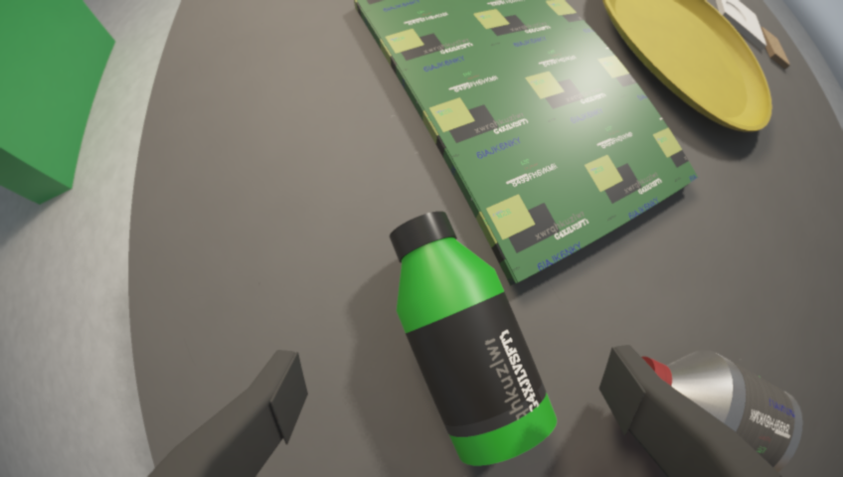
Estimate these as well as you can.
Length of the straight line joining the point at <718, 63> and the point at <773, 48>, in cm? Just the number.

20.1

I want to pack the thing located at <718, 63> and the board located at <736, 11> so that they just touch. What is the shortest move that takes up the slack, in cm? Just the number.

5.5

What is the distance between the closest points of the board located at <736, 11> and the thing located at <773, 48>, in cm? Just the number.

0.6

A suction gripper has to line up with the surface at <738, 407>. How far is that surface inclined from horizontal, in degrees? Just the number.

7

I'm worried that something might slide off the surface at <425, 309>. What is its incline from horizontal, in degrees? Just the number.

32

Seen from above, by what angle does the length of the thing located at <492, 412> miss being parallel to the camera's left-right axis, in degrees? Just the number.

68

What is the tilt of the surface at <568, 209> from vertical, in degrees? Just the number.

90

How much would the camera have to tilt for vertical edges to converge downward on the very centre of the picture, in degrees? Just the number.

15

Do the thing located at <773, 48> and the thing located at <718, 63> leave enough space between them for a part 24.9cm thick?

No.

